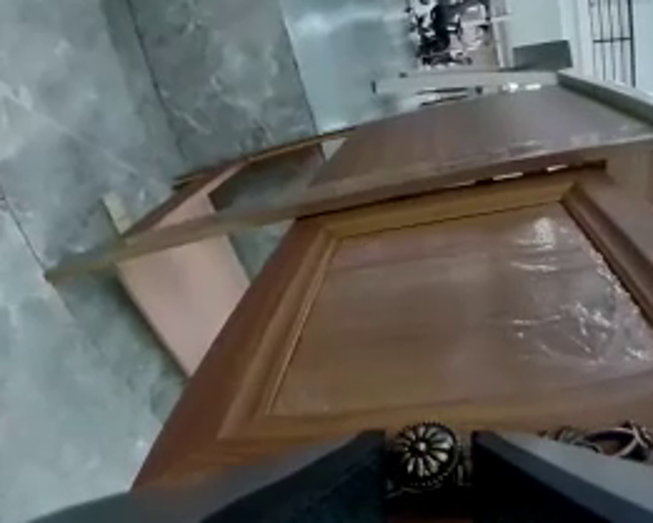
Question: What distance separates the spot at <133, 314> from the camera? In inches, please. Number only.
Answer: 18.3

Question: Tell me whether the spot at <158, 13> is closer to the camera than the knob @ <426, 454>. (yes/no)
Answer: no

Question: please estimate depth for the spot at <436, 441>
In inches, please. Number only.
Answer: 3.6

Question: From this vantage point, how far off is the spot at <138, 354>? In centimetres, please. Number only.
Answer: 45.6

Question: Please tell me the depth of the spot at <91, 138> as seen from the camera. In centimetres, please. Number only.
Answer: 49.9

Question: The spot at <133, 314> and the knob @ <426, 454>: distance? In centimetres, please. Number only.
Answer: 45.8

